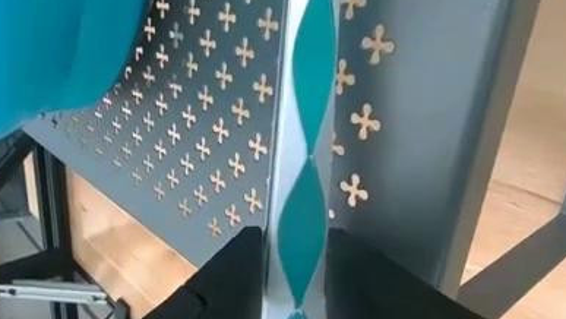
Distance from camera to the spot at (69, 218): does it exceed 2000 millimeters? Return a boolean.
false
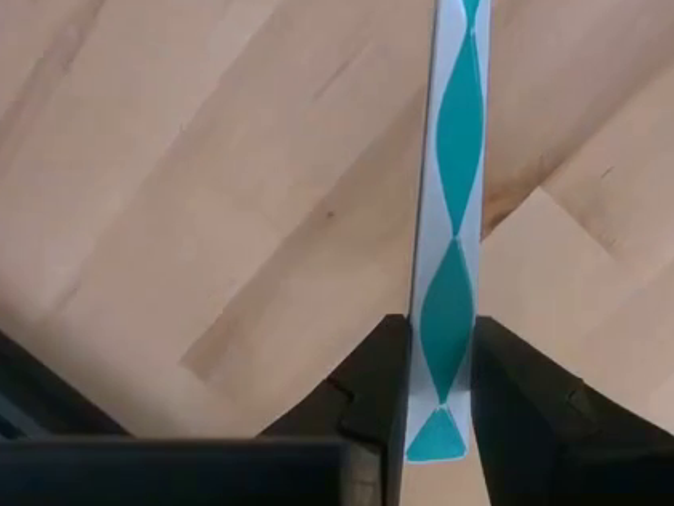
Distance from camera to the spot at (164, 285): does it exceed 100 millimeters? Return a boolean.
true
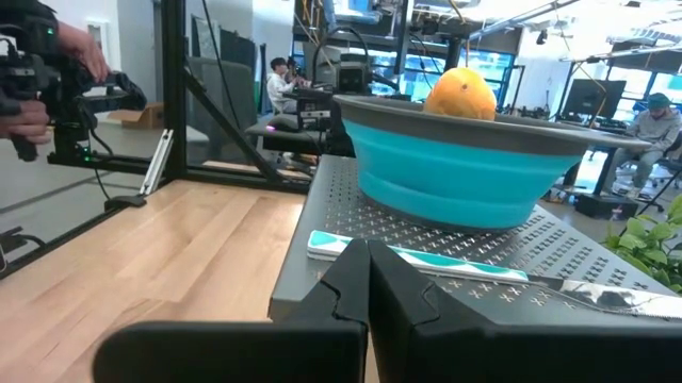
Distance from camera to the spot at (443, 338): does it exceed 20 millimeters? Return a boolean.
true
